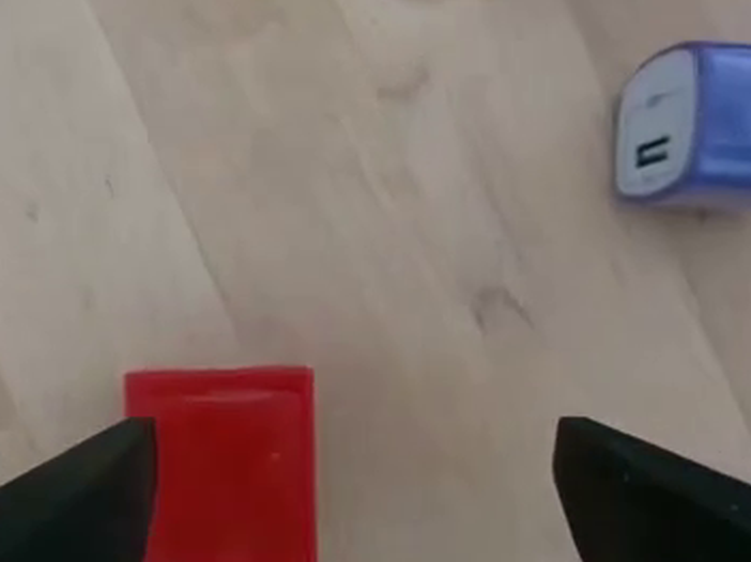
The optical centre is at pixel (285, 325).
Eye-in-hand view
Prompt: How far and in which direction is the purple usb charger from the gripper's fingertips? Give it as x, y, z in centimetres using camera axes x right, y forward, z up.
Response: (7.0, 1.0, 5.4)

